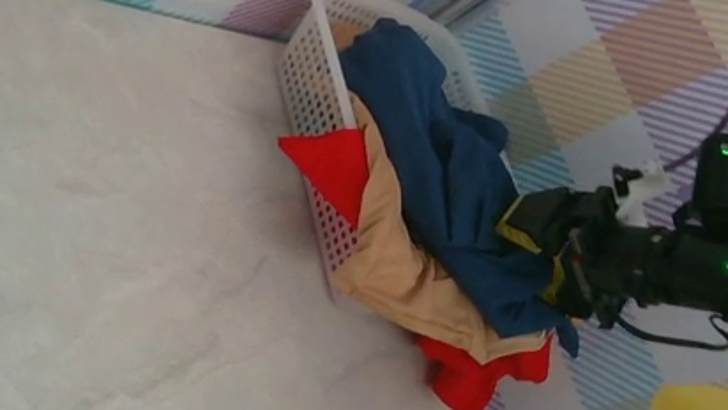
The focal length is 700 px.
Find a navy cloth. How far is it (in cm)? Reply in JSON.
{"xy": [444, 149], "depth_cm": 61.7}
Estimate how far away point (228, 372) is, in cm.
53.4
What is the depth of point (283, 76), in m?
0.73
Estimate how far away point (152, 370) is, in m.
0.49
